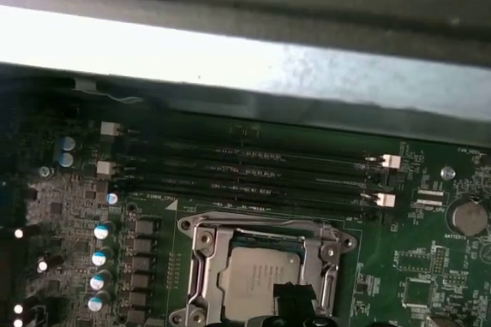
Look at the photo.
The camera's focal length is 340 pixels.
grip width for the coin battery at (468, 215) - 21 mm
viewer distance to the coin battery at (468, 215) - 193 mm
